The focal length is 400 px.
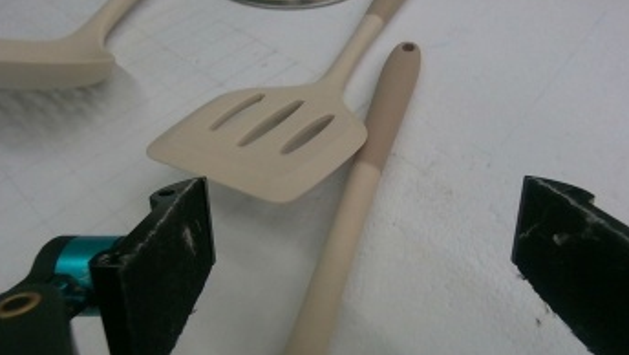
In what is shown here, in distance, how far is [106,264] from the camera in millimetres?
62

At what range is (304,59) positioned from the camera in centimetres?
26.2

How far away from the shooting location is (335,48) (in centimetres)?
27.1

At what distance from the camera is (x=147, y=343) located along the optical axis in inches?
2.65

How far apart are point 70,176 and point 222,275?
0.099m

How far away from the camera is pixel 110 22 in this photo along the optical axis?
0.272 m

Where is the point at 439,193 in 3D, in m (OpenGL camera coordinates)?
(0.061, -0.008, -0.192)

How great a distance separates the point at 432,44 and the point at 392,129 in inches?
4.35

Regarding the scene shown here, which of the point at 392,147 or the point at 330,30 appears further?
the point at 330,30

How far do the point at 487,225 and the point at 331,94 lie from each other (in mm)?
104

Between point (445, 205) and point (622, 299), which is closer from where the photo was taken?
point (622, 299)

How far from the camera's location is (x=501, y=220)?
0.182 m

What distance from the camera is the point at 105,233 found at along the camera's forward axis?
17.9cm

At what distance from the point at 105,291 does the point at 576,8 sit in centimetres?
37.5

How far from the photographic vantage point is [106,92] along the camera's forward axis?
24.1cm

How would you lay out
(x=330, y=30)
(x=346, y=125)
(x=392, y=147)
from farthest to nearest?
1. (x=330, y=30)
2. (x=392, y=147)
3. (x=346, y=125)

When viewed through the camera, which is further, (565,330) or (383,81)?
(383,81)

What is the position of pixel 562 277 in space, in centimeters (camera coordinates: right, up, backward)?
(5.2, -2.1, -8.1)

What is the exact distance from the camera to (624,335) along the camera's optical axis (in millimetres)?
67

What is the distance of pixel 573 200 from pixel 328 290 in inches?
3.80

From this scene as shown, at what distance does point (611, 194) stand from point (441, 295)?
107 millimetres

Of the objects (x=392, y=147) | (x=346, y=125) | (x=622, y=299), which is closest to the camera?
(x=622, y=299)

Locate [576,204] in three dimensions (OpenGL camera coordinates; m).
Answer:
(0.052, -0.005, -0.078)
